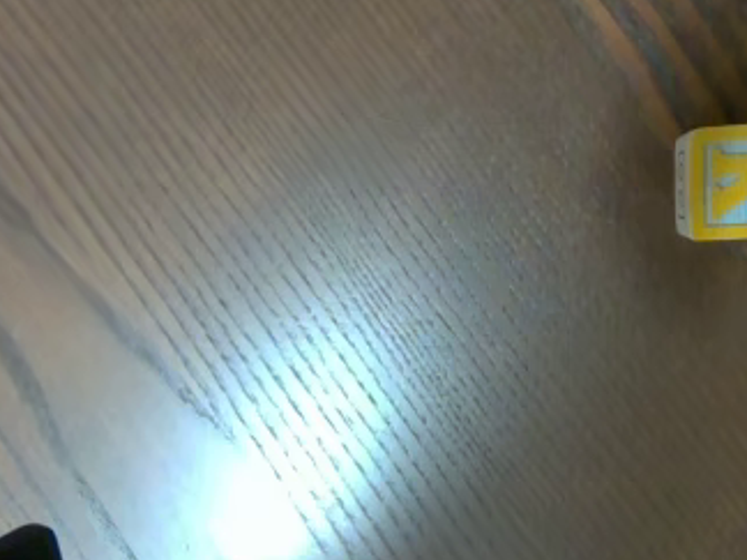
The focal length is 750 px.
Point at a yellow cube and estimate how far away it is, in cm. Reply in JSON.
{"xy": [736, 160], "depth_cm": 19.8}
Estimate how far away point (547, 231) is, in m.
0.241
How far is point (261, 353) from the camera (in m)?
0.267
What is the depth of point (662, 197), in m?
0.232
